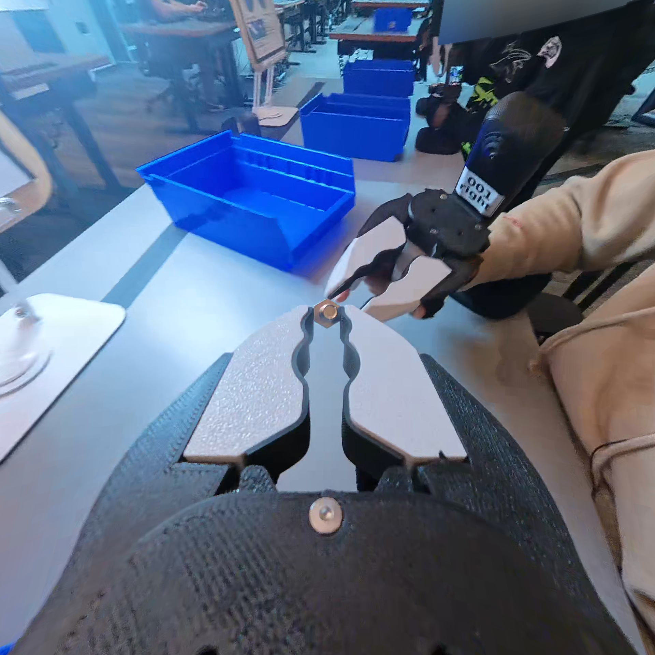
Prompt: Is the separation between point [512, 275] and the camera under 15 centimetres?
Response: No.

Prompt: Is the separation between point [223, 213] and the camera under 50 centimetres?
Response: Yes.

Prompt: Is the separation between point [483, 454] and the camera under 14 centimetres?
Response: Yes.

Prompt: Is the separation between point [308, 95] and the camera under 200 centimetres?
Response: Yes.

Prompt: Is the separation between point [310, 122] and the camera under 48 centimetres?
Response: No.

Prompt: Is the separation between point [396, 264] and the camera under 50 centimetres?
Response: Yes.

